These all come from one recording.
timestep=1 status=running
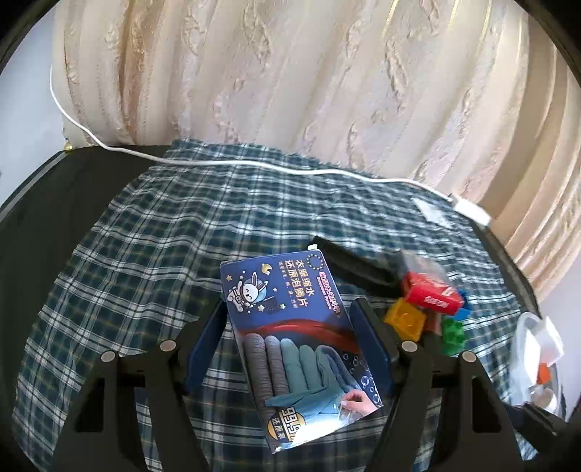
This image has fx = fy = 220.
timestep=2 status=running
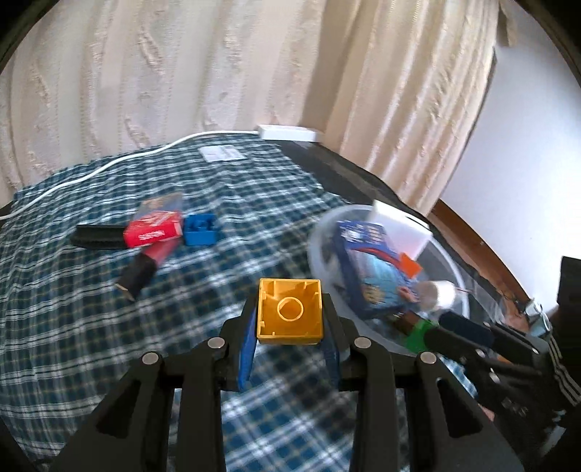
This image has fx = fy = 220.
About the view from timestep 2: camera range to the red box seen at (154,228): 7.4 inches
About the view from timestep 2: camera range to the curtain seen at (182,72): 11.9 inches
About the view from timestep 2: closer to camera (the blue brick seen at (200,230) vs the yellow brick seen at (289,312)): The yellow brick
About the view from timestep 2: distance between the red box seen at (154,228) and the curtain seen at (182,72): 13.6 inches
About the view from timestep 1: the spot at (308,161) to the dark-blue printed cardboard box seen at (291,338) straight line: 14.3 inches
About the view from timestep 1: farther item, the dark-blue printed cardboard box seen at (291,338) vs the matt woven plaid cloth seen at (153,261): The matt woven plaid cloth
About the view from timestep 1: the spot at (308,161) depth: 15.8 inches
